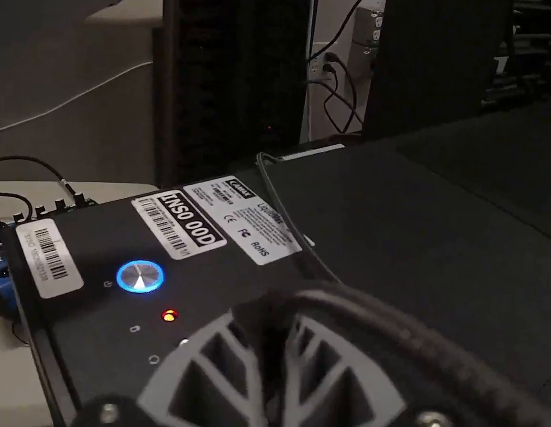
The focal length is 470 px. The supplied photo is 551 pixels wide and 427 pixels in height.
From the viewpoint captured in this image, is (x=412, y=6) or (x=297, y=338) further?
(x=412, y=6)

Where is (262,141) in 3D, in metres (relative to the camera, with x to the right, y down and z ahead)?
(-0.032, -0.180, 1.138)

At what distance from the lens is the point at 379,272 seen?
0.192 metres

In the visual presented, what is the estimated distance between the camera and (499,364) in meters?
0.156

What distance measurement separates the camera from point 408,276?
7.54 inches

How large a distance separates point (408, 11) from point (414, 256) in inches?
13.28

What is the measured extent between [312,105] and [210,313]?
1256mm

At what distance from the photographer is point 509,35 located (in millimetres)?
382

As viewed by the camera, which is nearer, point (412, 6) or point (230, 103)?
point (412, 6)

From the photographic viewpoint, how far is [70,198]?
61.4 cm

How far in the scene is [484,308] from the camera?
0.180 m

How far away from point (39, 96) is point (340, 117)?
881 millimetres

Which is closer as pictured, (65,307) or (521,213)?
(65,307)

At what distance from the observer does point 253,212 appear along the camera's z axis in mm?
220

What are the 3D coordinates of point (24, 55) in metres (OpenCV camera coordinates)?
(-0.506, -0.317, 0.873)

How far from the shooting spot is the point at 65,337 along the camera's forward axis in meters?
0.145

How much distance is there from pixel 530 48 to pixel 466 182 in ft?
0.844

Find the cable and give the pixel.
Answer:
(444,354)
